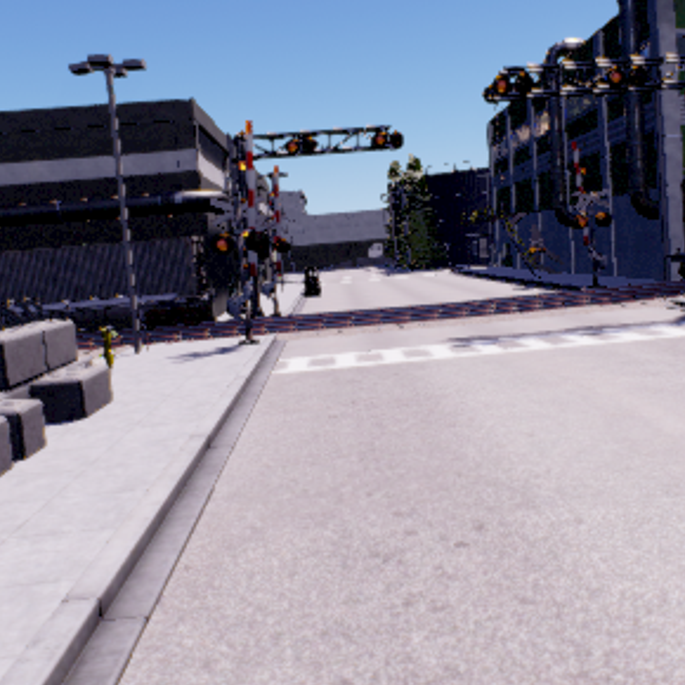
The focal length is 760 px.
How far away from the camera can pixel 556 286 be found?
4368 cm

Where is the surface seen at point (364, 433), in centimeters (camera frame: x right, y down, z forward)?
(43, 155, 1320)

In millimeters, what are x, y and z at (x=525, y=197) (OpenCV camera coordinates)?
(16255, -12842, 65022)

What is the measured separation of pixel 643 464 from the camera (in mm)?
10009

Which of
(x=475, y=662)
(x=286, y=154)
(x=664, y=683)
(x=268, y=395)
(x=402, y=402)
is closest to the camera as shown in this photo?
(x=664, y=683)

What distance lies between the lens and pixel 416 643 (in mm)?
6138

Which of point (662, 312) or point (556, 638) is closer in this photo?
point (556, 638)

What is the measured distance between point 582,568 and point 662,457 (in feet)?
12.4

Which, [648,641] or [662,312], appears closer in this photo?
[648,641]

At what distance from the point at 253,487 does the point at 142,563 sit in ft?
8.74

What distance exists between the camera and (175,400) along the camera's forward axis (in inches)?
657

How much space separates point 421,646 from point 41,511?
5.66 meters

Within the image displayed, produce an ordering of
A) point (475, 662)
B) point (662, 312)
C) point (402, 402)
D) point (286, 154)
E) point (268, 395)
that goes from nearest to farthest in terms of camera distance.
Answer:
1. point (475, 662)
2. point (402, 402)
3. point (268, 395)
4. point (662, 312)
5. point (286, 154)

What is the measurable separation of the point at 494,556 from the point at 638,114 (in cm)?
3594

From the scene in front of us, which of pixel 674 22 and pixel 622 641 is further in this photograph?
pixel 674 22

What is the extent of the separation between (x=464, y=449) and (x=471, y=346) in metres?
11.6

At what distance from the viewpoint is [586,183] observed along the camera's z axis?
49.2 m

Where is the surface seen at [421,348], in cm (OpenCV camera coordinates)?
(252, 14, 2333)

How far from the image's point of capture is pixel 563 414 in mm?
13170

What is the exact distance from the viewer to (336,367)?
21075 mm

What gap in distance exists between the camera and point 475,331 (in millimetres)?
26307

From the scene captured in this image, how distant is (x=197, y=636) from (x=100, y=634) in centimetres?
84

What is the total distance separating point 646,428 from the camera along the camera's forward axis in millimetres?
11730
